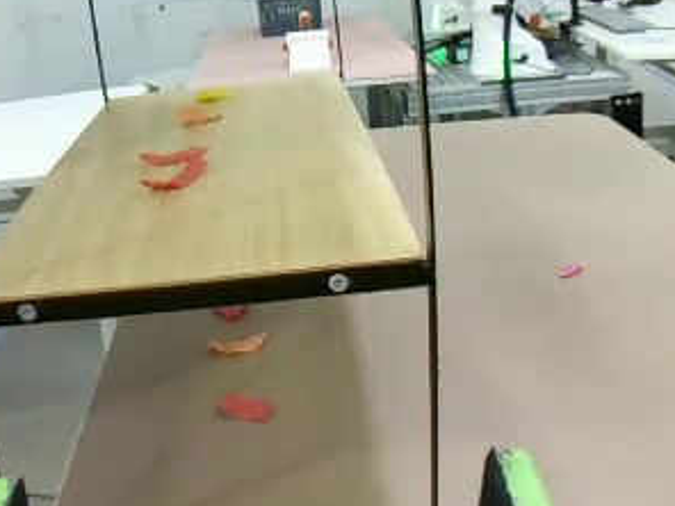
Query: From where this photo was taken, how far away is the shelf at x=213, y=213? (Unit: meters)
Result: 0.392 meters
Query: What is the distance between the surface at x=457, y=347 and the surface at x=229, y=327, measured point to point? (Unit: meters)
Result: 0.175 meters
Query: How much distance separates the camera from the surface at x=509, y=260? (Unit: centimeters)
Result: 70.6 centimeters
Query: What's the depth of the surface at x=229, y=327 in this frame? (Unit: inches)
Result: 24.8 inches
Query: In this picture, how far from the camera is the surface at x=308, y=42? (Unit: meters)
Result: 2.142 meters
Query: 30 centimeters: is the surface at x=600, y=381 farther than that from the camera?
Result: yep
